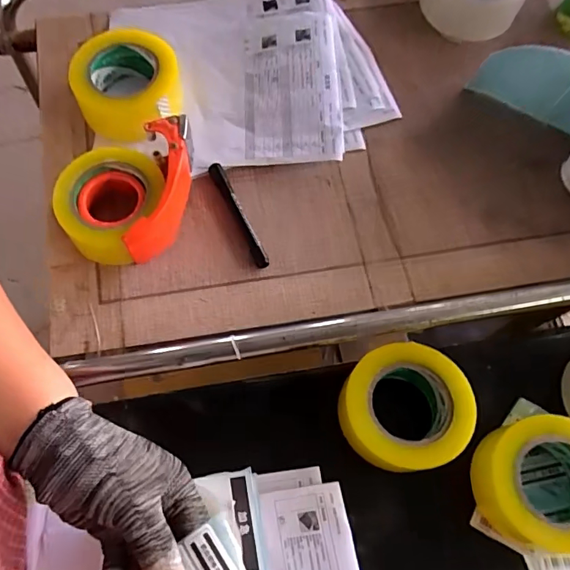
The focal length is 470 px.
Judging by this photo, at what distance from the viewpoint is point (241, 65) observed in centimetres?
62.6

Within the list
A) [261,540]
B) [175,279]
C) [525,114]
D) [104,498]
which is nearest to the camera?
[104,498]

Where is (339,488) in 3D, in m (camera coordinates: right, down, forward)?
(0.052, 0.208, 0.453)

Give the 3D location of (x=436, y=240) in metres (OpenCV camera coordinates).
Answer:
(0.164, -0.043, 0.561)

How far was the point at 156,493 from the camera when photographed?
26.8cm

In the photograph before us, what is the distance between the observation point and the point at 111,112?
567 mm

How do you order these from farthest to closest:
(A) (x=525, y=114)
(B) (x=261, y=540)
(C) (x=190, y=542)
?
1. (A) (x=525, y=114)
2. (B) (x=261, y=540)
3. (C) (x=190, y=542)

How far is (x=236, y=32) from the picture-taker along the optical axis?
2.166 ft

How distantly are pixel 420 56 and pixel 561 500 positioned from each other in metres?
0.564

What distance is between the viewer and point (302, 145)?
583mm

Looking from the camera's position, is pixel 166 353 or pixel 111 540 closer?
pixel 111 540

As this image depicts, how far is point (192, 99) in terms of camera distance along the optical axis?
612mm

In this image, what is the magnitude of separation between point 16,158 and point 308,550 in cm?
184.8

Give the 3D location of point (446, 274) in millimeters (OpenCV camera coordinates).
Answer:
(175, -5, 553)

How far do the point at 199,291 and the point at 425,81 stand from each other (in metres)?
0.413

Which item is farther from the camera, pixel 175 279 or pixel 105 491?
pixel 175 279

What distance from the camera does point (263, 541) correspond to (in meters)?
0.428

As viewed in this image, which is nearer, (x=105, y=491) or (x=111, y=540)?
(x=105, y=491)

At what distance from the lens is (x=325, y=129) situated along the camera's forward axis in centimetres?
58.6

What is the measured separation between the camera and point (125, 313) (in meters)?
0.488

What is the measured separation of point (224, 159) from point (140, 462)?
15.37 inches

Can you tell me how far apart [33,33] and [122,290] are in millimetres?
424

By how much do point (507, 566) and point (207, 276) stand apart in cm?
41.9
